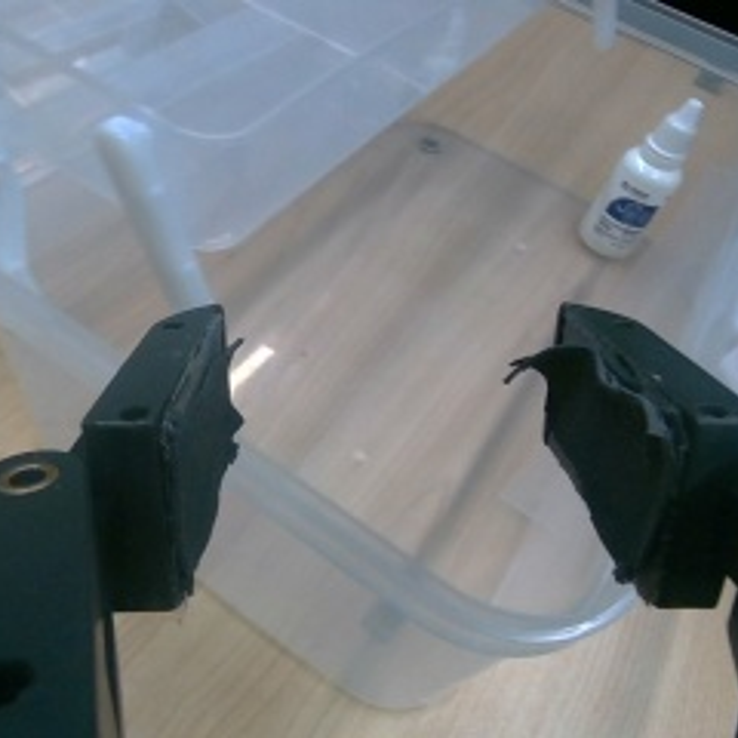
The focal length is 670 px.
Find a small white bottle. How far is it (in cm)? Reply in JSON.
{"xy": [641, 182], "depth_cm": 32.2}
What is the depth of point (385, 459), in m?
0.260
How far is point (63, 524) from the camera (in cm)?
6.5
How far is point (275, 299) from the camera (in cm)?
30.0
